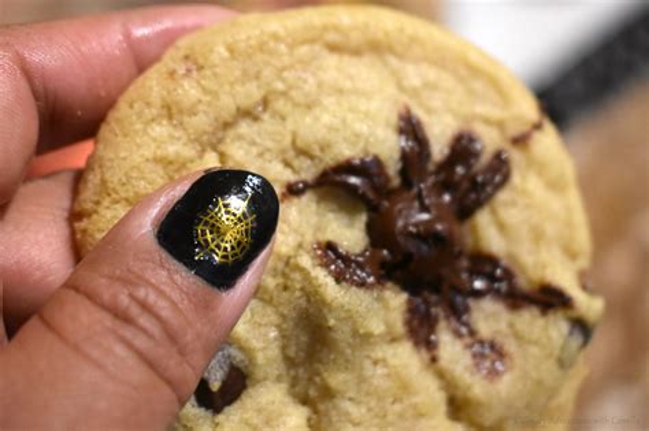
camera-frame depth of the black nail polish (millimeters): 133
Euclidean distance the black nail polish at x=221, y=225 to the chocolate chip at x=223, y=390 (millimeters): 28
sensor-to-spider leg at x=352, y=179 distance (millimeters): 156
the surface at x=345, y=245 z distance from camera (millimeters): 155
